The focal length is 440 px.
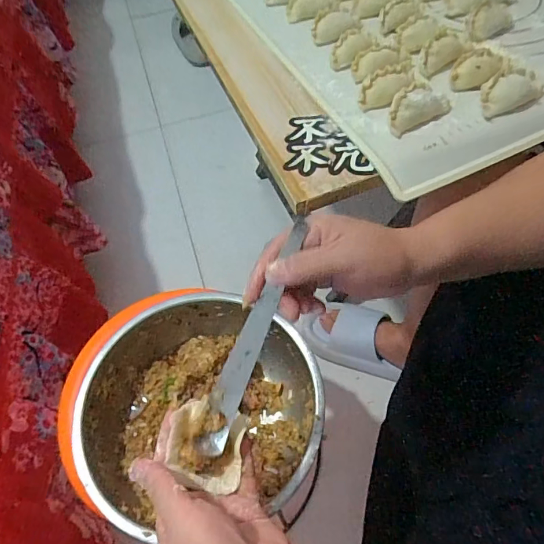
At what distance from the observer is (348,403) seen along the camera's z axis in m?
0.762

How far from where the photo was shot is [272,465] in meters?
0.426

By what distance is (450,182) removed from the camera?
0.349 metres

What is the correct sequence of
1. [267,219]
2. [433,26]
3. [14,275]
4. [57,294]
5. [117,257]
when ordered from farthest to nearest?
[267,219], [117,257], [57,294], [14,275], [433,26]

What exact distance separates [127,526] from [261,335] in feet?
0.670

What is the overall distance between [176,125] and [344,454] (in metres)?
0.924

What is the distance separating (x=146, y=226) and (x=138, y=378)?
71.4cm

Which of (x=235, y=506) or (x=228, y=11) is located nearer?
(x=235, y=506)

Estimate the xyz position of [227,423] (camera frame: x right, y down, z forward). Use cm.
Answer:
(-3.1, 10.7, 31.0)

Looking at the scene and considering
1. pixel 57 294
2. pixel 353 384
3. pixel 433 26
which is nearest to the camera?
pixel 433 26

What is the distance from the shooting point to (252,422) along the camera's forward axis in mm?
471

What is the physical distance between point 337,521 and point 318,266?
1.852 ft

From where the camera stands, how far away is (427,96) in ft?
1.192

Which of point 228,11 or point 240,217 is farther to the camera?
point 240,217

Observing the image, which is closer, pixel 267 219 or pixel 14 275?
pixel 14 275

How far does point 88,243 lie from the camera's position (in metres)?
0.862

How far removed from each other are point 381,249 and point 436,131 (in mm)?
134

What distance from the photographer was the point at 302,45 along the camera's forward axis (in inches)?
17.47

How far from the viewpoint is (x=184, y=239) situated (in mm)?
1198

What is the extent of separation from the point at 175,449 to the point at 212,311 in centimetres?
19.8

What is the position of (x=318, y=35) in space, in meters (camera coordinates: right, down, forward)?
(0.046, -0.238, 0.438)

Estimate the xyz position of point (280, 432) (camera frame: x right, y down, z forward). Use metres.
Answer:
(0.009, 0.169, 0.458)

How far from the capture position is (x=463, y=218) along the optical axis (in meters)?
0.319
